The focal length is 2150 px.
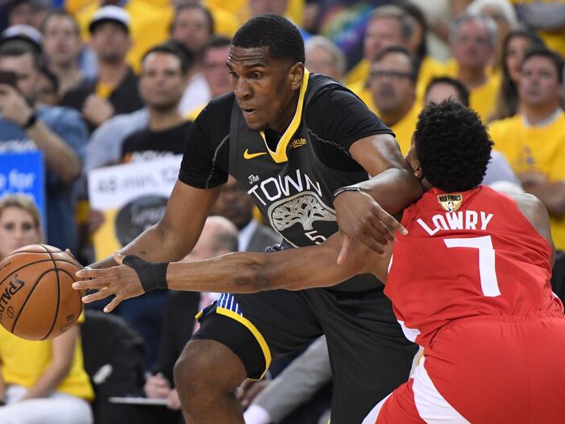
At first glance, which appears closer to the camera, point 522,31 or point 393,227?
point 393,227

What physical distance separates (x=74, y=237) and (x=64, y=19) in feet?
14.0

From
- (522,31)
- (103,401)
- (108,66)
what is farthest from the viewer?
(108,66)

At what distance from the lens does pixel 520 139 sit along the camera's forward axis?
1427 centimetres

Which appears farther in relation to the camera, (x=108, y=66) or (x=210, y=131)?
(x=108, y=66)

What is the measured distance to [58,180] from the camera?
16.5m

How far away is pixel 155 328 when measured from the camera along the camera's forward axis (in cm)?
1504

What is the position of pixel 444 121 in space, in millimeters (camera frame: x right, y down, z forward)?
(575, -322, 7659)

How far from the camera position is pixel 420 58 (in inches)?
703

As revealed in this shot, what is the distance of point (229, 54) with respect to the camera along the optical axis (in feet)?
28.2

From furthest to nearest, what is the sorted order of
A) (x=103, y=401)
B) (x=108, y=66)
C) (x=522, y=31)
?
(x=108, y=66) > (x=522, y=31) > (x=103, y=401)

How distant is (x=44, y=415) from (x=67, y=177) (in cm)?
439

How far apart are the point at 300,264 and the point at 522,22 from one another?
34.2 ft

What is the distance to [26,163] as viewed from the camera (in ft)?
51.8

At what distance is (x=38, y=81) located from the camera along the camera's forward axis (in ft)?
62.2

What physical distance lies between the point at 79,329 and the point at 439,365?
21.0 ft

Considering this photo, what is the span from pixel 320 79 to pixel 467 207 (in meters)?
1.63

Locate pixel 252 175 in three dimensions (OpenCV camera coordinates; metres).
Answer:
(-0.13, -0.15, 9.05)

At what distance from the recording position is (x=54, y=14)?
2091 cm

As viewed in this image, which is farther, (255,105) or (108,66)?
(108,66)

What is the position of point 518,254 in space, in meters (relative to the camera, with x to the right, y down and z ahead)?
(0.81, 0.14, 7.36)

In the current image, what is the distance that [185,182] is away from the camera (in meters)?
9.53

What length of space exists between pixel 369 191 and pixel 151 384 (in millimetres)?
5778
